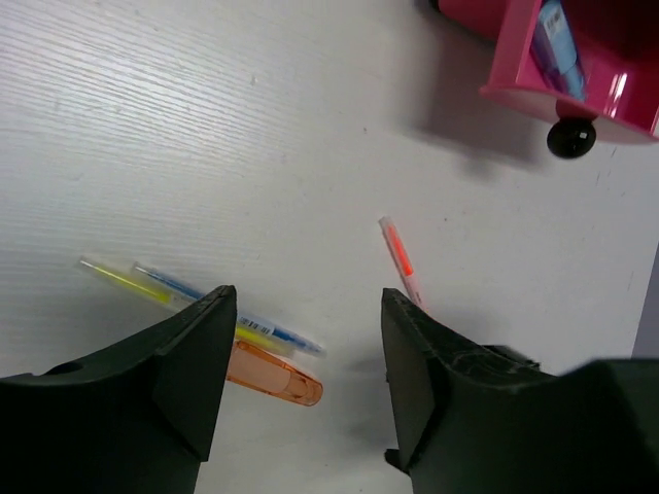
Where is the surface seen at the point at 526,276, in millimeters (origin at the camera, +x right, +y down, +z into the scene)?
(218, 27, 427)

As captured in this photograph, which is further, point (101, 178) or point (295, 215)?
point (295, 215)

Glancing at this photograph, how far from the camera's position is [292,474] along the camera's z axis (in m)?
0.323

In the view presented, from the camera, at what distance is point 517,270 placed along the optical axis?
41.8 cm

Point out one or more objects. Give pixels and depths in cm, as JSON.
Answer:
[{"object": "orange cap", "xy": [273, 376], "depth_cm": 28.7}, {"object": "yellow pen", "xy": [135, 283], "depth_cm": 24.2}, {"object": "thin red pen", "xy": [401, 258], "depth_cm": 33.4}, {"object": "blue pen", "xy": [256, 323], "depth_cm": 28.1}]

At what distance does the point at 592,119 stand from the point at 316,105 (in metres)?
0.191

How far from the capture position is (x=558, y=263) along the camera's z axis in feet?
1.484

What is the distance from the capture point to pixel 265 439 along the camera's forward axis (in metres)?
0.305

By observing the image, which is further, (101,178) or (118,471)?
(101,178)

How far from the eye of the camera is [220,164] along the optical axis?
25.6 centimetres

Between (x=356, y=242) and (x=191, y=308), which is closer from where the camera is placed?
(x=191, y=308)

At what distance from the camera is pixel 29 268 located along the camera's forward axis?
0.216 m

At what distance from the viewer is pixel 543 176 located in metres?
0.414

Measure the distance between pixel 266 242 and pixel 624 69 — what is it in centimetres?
32.0

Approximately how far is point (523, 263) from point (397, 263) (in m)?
0.170

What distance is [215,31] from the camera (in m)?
0.242

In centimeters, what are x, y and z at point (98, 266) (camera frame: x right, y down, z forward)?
(-12.9, 0.9, 23.2)

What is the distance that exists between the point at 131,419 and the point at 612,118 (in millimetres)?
324
